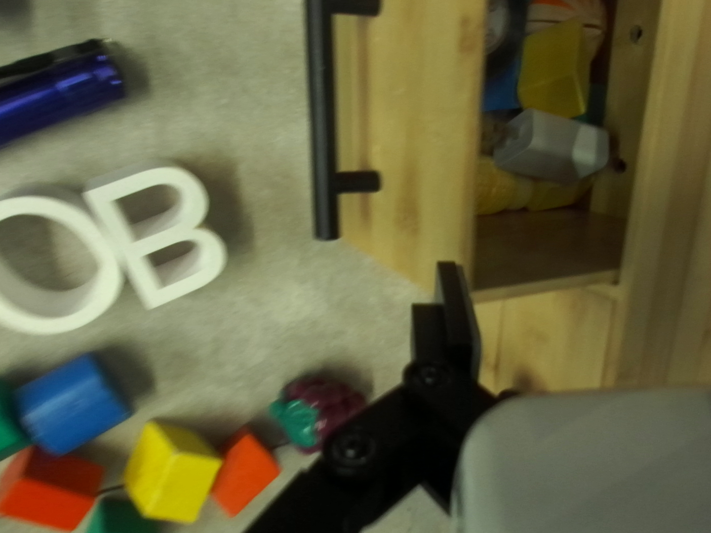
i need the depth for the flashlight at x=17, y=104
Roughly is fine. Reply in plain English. The depth is 24 centimeters.
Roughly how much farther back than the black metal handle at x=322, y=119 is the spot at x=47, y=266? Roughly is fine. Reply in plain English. 5 centimeters farther.
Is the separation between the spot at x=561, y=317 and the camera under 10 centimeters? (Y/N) N
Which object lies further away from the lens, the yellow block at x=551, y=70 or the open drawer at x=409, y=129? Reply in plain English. The yellow block, by depth.
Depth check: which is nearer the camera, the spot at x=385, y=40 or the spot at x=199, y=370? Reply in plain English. The nearer one is the spot at x=385, y=40.
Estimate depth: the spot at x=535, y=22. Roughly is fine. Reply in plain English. It's about 30 centimeters away.
